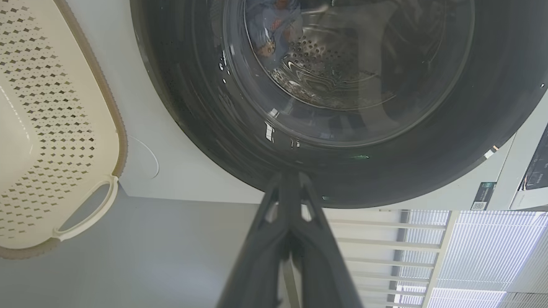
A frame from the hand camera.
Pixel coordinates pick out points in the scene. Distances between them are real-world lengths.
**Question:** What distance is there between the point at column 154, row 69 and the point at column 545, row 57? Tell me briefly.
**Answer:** 432 mm

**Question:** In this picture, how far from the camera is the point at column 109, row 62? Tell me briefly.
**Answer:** Roughly 427 mm from the viewpoint.

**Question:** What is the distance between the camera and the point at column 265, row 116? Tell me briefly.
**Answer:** Depth: 429 mm.

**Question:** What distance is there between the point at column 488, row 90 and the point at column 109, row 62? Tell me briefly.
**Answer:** roughly 487 mm

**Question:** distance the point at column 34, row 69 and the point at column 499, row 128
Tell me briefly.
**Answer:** It comes to 587 mm.

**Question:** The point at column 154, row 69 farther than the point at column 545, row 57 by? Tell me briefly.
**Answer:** Around 103 mm, I think.

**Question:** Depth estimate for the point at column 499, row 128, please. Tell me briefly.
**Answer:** 325 mm or so.

